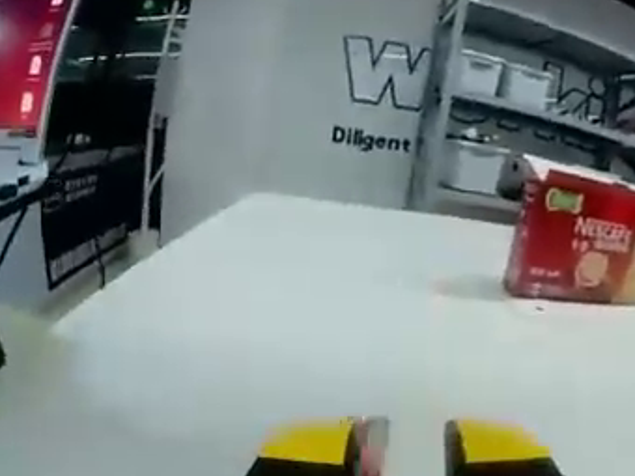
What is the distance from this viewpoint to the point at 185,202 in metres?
2.506

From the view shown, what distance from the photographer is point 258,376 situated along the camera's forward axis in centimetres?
26.6

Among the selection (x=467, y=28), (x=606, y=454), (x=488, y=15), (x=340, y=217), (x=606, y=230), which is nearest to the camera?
(x=606, y=454)

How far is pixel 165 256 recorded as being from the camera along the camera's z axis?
0.478 metres

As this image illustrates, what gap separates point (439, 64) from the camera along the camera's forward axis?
88.53 inches

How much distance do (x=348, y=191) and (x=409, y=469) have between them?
248.3 cm

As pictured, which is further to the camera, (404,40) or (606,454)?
(404,40)

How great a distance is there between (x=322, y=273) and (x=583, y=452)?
355 mm

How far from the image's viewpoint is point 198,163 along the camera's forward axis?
2432 mm

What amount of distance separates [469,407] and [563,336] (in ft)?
0.604

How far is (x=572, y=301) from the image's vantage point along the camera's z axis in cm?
43.5

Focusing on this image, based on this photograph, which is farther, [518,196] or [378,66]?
[378,66]

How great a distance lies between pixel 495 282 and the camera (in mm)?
501

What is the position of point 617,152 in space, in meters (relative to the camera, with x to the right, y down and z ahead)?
(2.234, -0.683, 2.307)

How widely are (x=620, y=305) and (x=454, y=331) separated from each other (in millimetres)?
300

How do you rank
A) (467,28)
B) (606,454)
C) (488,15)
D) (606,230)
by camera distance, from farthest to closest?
1. (467,28)
2. (488,15)
3. (606,230)
4. (606,454)

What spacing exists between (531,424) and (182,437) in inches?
8.80

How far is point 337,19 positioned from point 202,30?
34.77 inches

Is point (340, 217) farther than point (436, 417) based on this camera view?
Yes

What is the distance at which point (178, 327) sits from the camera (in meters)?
0.318

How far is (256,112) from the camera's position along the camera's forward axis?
2346mm

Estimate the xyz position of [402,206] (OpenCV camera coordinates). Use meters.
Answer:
(0.570, -0.216, 2.615)

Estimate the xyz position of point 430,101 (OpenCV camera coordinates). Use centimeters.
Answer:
(68.9, -87.6, 233.2)
